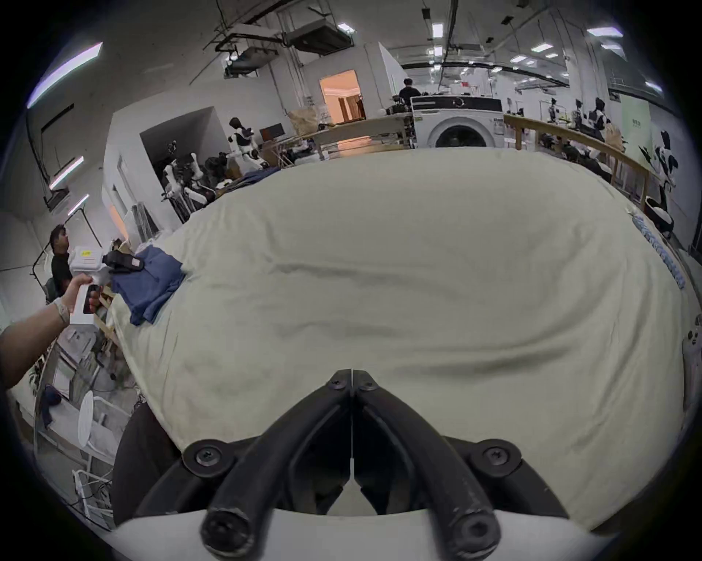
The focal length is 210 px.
### How far is the spot at x=442, y=180 beyond the spot at x=218, y=402 as seen from the camera? Give it in mm. No need to be exact.
Around 255 mm

### Quick one: depth of the spot at x=519, y=215? Give it in mm. No need to be exact.
Around 256 mm

### Give the depth of the spot at x=326, y=271 relative to the camera. Give it in mm. No need to be exact.
Around 256 mm

### I'm trying to tell which is farther from the camera, the spot at x=464, y=432 or the spot at x=309, y=128.
The spot at x=309, y=128

### In this picture, how far from the camera is the spot at x=421, y=367? Give it in mm. No need to be exact.
Around 145 mm

### What is the distance between the spot at x=442, y=180 and the spot at x=519, y=215, measured point to point? Give it in mm. No need to be exact.
Around 207 mm

